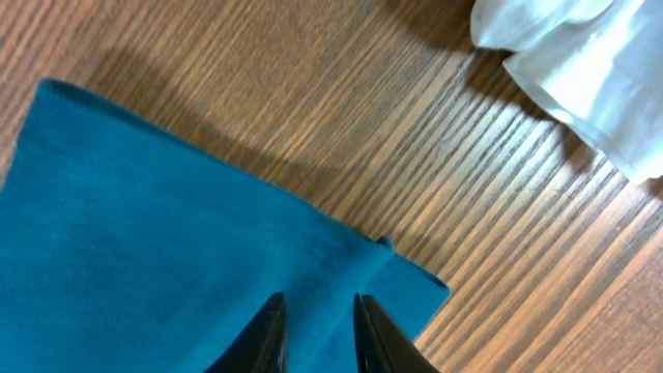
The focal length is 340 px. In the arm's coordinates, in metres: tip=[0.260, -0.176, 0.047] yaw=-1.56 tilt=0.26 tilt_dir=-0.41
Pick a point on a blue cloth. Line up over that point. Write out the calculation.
Blue cloth: pixel (152, 241)
Spot straight below the gripper: (315, 239)
Error right in the picture: about -0.070 m
Error up in the picture: about 0.001 m
Picture right, in the arm's axes = (cos(yaw), sin(yaw)) = (cos(-1.56), sin(-1.56)) = (0.011, -1.000)
Picture up, in the arm's axes = (-sin(yaw), cos(yaw)) = (1.000, 0.011)
Move = error right * picture right + error up * picture up = -0.070 * (0.011, -1.000) + 0.001 * (1.000, 0.011) = (0.000, 0.070) m
New position = tip + move = (0.260, -0.176) + (0.000, 0.070) = (0.260, -0.106) m
Distance to move = sqrt(0.000^2 + 0.070^2) = 0.070 m
Already lined up (within 0.02 m)? 0.070 >= 0.02, so no
